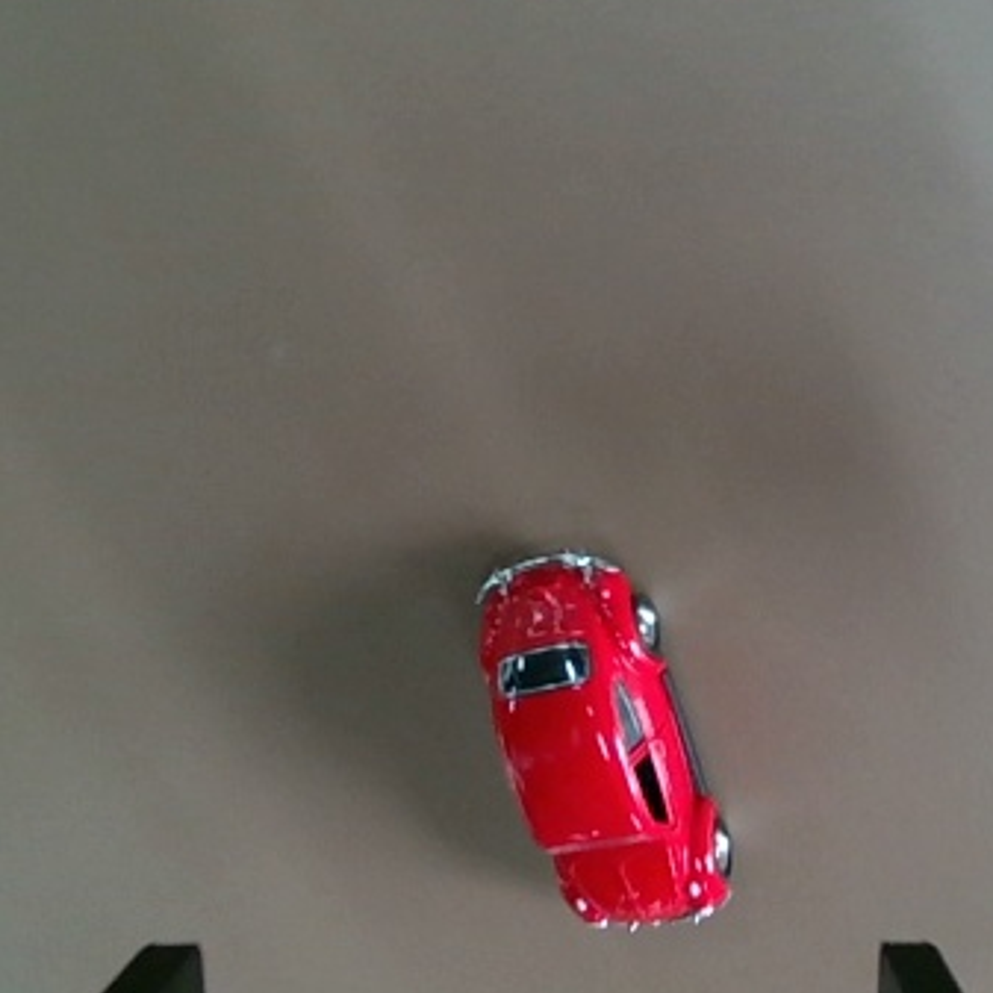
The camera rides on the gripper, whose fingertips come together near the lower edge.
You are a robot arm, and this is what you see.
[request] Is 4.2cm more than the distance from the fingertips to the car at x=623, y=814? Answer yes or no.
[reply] No.
